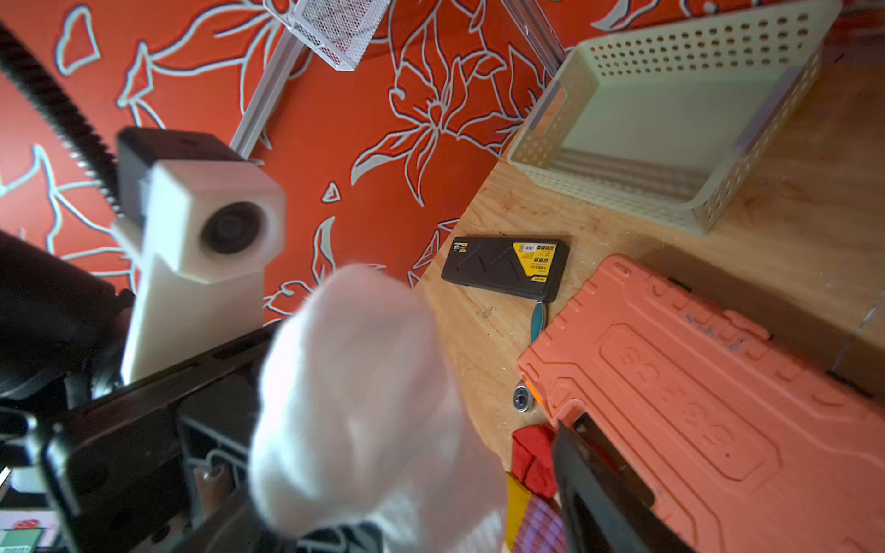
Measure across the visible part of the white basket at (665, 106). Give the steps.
Real span ≈ 25.8 cm
Edges: (608, 35), (766, 147)
Apparent span = sqrt((766 - 608)^2 + (147 - 35)^2) = 194 px
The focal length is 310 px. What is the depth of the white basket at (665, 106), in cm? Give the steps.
Depth = focal length * real span / apparent span = 310 * 25.8 / 194 = 41.2 cm
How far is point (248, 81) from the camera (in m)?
0.492
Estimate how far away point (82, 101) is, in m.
0.429
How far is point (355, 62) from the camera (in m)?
0.454
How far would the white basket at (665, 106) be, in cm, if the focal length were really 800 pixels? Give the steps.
Depth = focal length * real span / apparent span = 800 * 25.8 / 194 = 106.4 cm
